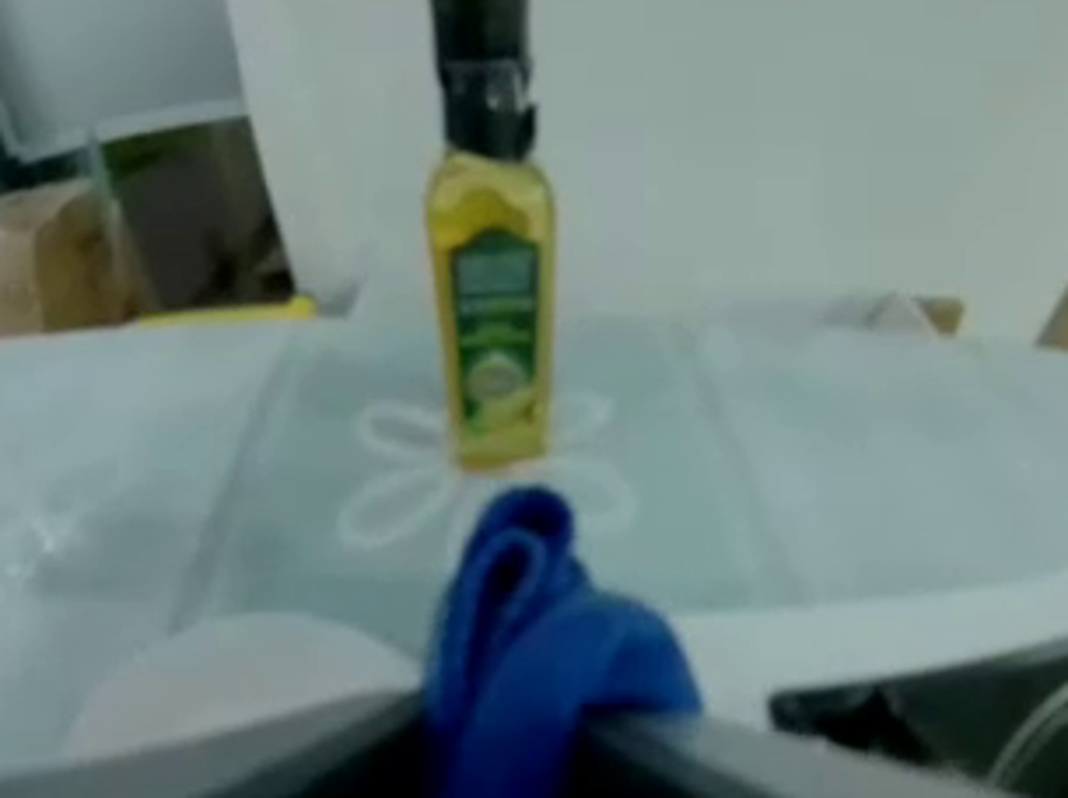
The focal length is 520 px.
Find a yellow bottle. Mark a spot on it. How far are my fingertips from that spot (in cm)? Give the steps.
Where the fingertips would meet: pixel (458, 679), depth ≈ 10.7 cm
Yellow bottle: pixel (488, 204), depth ≈ 17.7 cm
Ahead = object depth - fingertip depth = 17.7 - 10.7 = 7.0 cm
Right of the fingertips ≈ 0.6 cm
Down from the fingertips ≈ -13.4 cm
Total distance = √(ahead² + right² + down²) = √(7.0² + 0.6² + (-13.4)²) = 15.1 cm
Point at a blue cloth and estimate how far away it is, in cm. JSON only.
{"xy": [534, 649], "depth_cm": 9.4}
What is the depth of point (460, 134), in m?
0.17
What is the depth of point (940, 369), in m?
0.32
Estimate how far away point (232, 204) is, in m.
1.36
